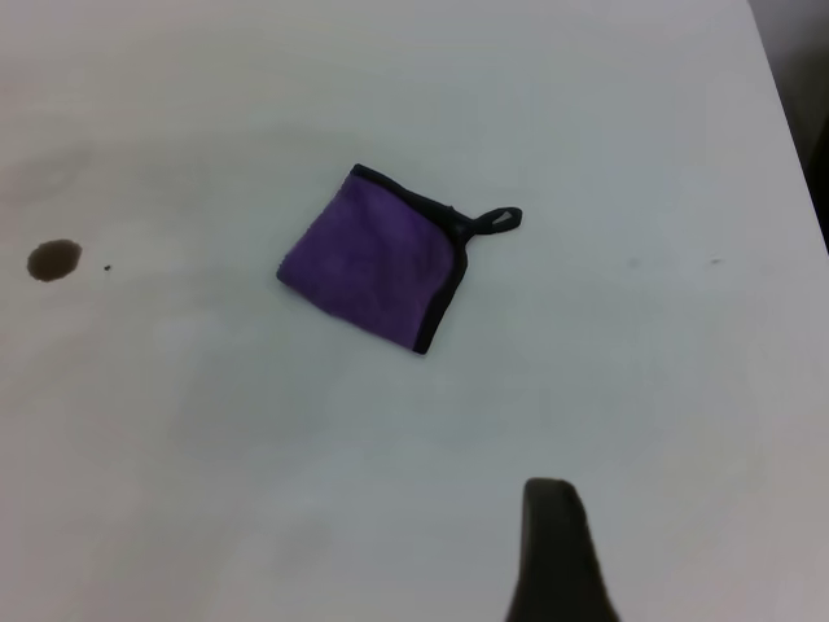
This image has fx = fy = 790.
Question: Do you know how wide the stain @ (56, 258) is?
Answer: Around 3.4 centimetres across.

